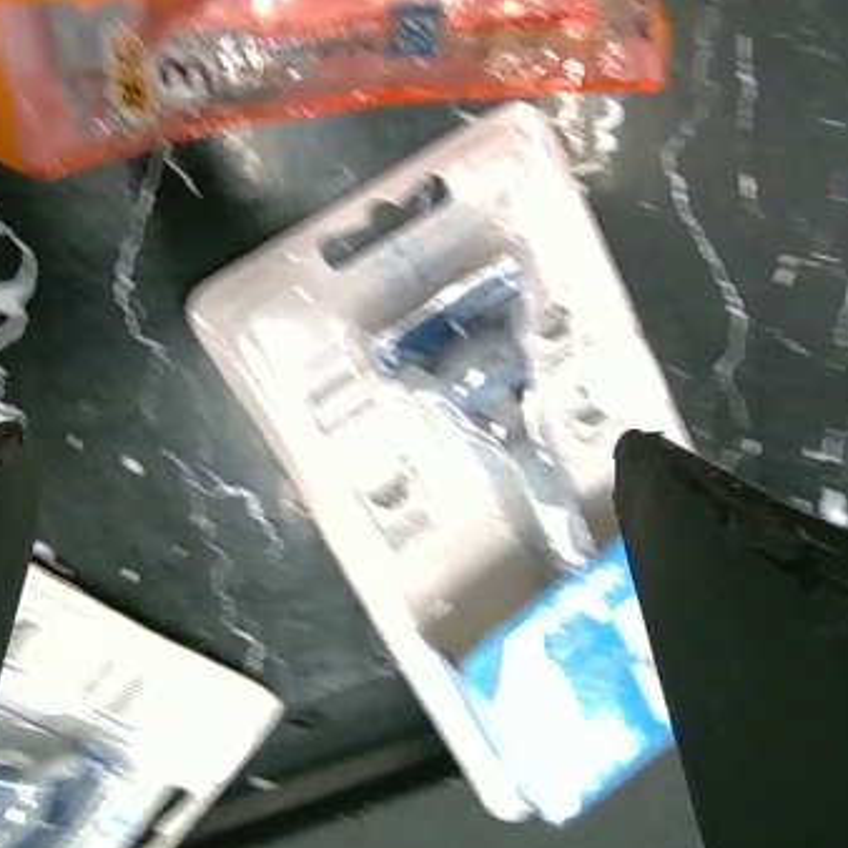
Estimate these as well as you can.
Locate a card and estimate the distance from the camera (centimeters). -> (x=457, y=442), 26.2 cm
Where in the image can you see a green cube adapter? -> No green cube adapter in view, so I can't say.
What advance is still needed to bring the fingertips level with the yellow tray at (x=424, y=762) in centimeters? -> I'd need a view that shows the yellow tray, and this one doesn't.
